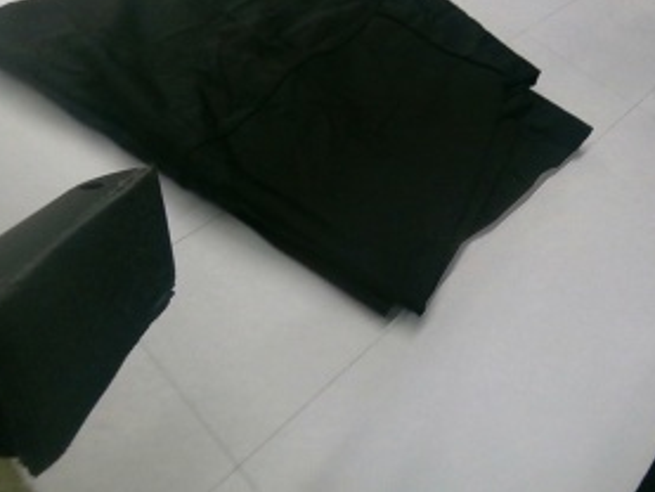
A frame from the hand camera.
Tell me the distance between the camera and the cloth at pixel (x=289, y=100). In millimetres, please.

266

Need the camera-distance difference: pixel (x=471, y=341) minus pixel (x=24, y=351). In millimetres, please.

147

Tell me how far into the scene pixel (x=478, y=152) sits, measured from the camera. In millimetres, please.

256

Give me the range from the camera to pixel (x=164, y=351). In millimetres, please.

204

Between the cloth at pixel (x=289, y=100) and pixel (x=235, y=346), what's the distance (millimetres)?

129

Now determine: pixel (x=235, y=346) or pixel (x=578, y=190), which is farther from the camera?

pixel (x=578, y=190)

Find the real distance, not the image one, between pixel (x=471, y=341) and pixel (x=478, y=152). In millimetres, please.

101

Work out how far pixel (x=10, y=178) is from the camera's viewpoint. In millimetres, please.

248

